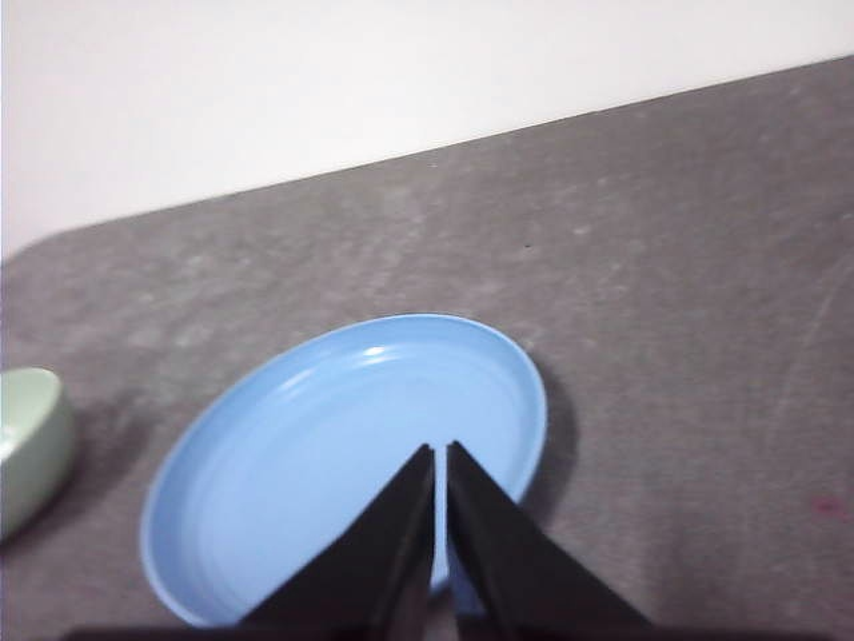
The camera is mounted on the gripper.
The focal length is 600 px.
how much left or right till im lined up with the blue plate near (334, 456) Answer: left by 56mm
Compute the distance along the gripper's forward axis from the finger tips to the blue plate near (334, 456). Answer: 169mm
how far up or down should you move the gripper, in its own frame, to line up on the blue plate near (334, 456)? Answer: down by 113mm
